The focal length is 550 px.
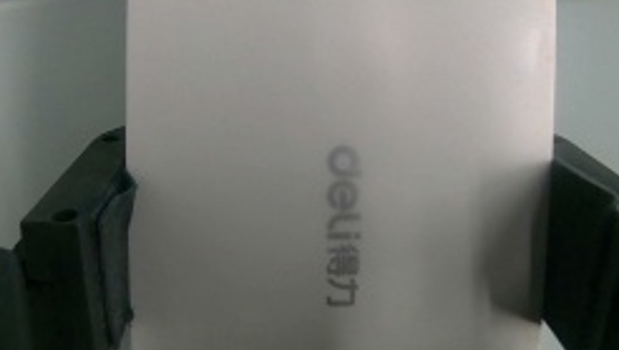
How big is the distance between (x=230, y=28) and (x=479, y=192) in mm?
43

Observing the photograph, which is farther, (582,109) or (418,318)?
(582,109)

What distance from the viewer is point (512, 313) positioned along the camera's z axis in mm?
85

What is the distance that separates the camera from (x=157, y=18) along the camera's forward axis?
0.075m

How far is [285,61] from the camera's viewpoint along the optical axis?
7.6 cm

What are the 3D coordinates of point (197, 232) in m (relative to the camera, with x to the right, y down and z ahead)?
(-0.016, 0.008, 0.080)

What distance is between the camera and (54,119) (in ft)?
0.341

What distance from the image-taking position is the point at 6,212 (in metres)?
0.106

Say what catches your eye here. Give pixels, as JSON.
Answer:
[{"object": "white eraser", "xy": [340, 147]}]

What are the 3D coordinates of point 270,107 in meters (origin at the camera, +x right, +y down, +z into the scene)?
(-0.006, -0.010, 0.077)

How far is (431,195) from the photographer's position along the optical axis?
8.0cm

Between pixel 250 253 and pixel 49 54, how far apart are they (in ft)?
0.192

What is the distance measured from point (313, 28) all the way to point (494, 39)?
0.026m

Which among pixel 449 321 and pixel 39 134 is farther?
pixel 39 134

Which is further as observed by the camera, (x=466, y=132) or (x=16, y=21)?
(x=16, y=21)

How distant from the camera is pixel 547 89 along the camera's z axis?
80 millimetres

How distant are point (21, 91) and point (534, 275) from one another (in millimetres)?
97

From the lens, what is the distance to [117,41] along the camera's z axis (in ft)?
0.337
